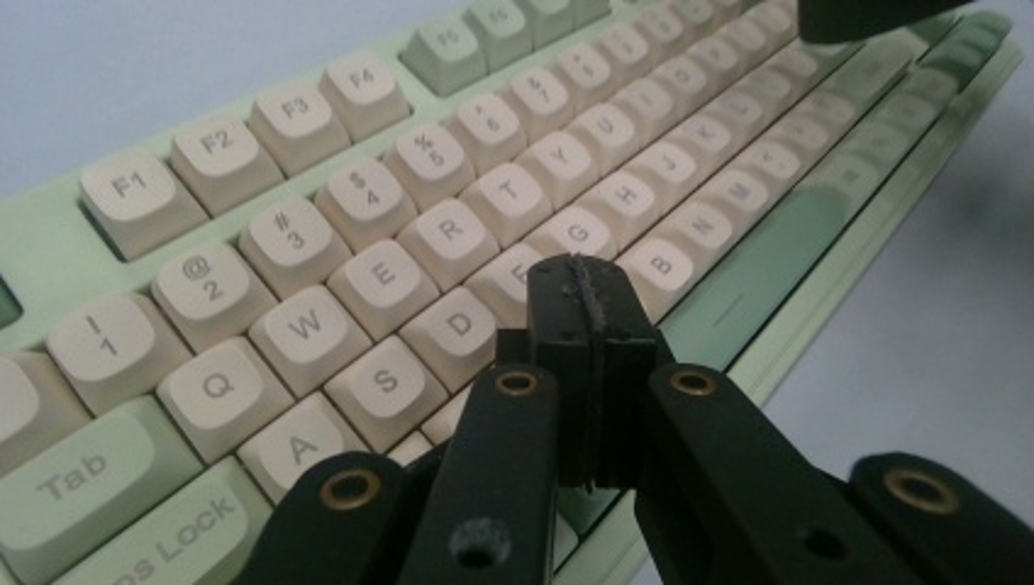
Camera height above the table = 13.1 centimeters.
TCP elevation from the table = 3.6 centimeters.
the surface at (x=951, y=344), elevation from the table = 0.0 centimeters.
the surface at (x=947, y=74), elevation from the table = 3.0 centimeters.
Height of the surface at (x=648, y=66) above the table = 3.2 centimeters.
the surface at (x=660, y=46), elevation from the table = 3.4 centimeters.
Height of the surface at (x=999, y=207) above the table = 0.0 centimeters.
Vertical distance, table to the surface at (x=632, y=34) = 3.6 centimeters.
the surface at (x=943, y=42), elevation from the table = 2.7 centimeters.
